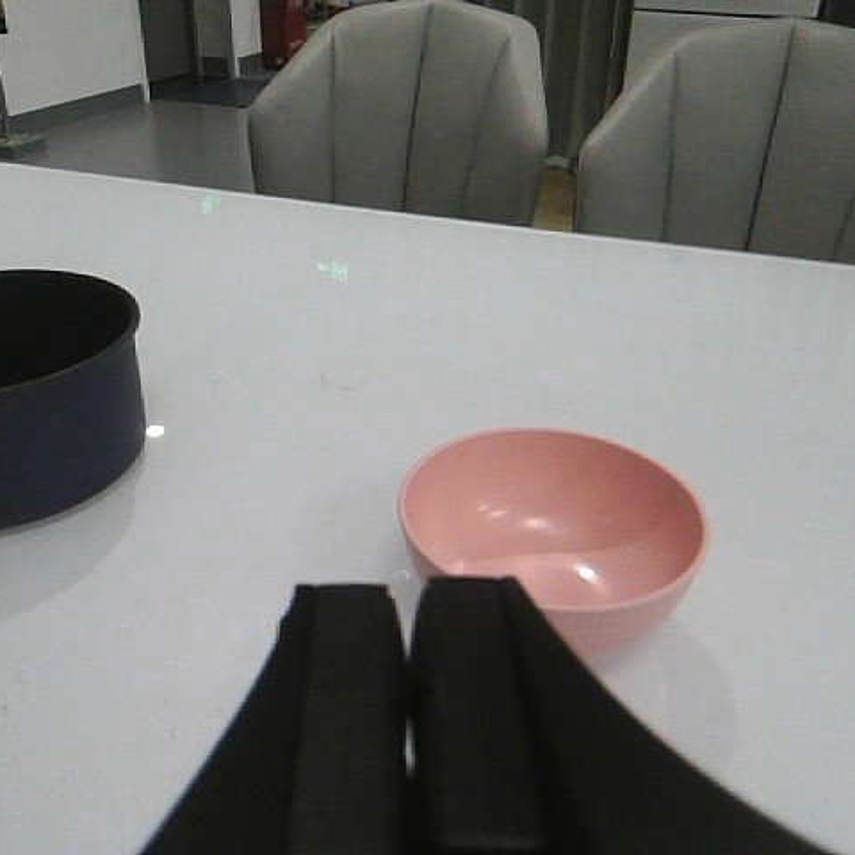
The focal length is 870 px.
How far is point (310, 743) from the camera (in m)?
0.086
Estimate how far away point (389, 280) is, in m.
0.785
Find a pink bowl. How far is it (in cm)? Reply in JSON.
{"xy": [563, 512], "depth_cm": 44.4}
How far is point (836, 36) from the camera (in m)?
1.189
